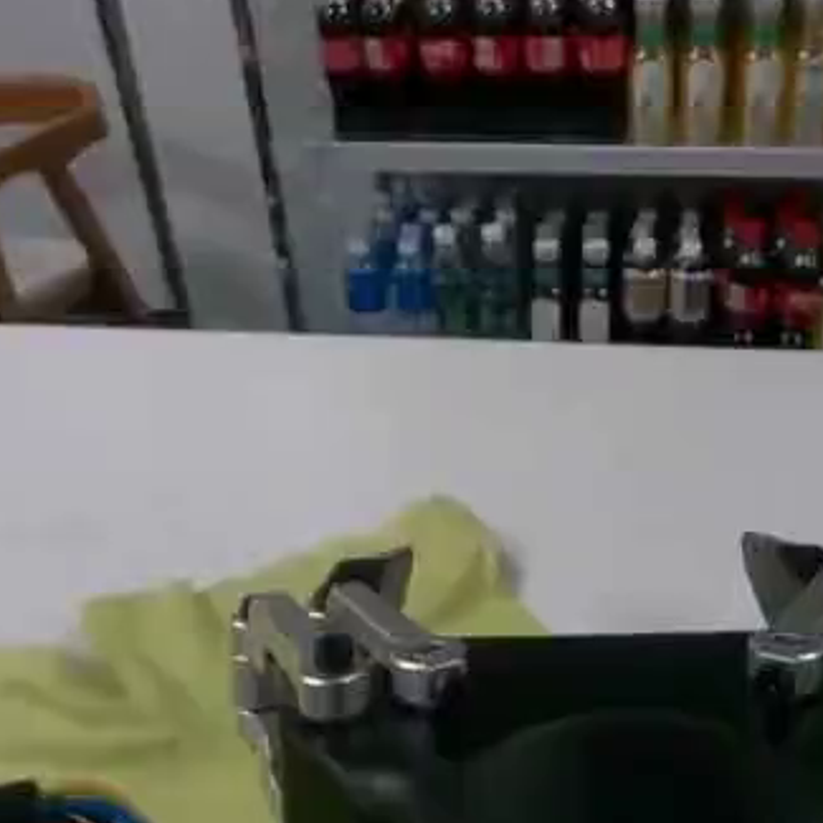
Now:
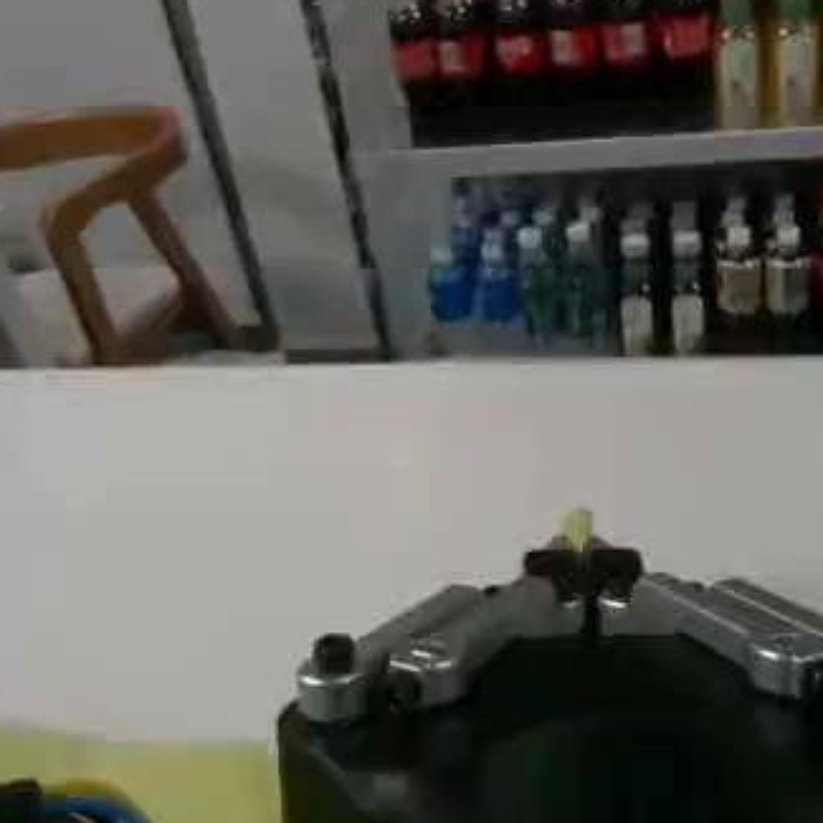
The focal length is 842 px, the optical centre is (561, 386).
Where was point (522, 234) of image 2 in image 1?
[439, 231]
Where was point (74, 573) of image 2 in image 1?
out of view
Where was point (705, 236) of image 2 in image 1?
[614, 245]
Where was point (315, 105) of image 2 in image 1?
[238, 94]
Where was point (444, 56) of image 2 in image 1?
[369, 54]
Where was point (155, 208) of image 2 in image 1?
[69, 181]
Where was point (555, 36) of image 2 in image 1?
[479, 43]
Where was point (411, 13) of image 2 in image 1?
[338, 8]
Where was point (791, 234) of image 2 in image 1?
[694, 248]
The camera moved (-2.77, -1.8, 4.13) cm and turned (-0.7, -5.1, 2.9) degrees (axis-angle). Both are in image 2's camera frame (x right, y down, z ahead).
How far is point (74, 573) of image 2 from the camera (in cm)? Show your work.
In image 1: out of view, so can't triangulate
Depth by eye ~ 36.1 cm
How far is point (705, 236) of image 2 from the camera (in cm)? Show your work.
In image 1: (614, 245)
Lens distortion: small
Corrected for the turn = (614, 245) rotated by (0.7, 5.1, -2.9) degrees = (682, 229)
Parallax in x = 682 - 705 = -23 px
Pixels from centre = 682 - 561 = 121 px
Depth = (focal length * move right - pixels from centre * move ahead) / parallax = (842 * (-2.77) - 121 * 4.13) / (-23) = (-2332.34 - 499.73) / (-23) = -2832.07 / (-23) = 123.1 cm
